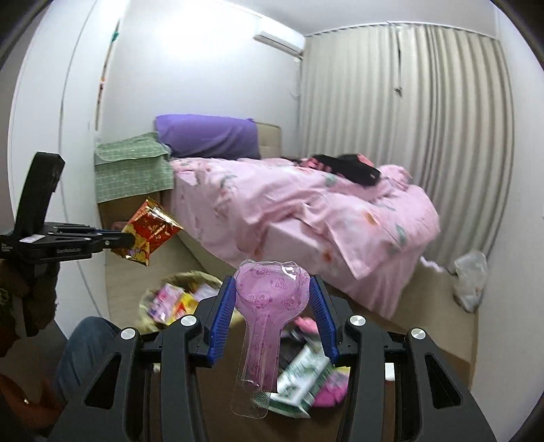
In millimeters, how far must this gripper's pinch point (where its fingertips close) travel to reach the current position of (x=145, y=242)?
170

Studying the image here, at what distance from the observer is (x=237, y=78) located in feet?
6.54

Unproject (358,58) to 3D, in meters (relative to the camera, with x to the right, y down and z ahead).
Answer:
(1.049, -2.065, 1.757)

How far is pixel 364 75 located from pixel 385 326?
8.516 feet

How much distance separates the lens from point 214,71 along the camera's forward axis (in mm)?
1796

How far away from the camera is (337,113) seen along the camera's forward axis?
223.3 centimetres

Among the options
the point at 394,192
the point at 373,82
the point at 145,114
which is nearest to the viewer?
the point at 394,192

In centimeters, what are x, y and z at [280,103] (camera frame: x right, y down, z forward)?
(10.8, -169.3, 248.8)

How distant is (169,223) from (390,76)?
8.455 feet

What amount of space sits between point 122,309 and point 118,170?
1.06m

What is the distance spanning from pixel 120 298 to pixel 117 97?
69.00 inches

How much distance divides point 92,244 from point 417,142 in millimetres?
2354

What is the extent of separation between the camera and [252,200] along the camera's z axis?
71.0 centimetres

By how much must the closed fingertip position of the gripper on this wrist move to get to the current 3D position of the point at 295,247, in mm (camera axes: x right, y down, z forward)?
(68, 19, 501)

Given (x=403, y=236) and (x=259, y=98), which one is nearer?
(x=403, y=236)

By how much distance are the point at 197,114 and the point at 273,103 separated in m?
1.06

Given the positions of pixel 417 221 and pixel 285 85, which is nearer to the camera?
pixel 417 221

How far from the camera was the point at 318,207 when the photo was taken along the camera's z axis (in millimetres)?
646

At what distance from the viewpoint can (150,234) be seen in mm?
217

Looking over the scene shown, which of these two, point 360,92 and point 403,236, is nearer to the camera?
point 403,236

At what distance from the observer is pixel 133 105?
141.4 cm

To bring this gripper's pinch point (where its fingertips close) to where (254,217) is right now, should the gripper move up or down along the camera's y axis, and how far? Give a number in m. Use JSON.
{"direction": "up", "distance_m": 0.075}

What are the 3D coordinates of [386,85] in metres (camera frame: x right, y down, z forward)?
(1.258, -1.571, 1.659)

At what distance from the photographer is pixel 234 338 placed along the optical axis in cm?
33.4

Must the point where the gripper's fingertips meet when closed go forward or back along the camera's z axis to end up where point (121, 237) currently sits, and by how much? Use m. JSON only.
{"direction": "forward", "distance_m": 0.068}

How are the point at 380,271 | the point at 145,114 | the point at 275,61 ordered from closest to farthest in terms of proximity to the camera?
1. the point at 380,271
2. the point at 145,114
3. the point at 275,61

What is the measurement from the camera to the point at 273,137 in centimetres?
250.2
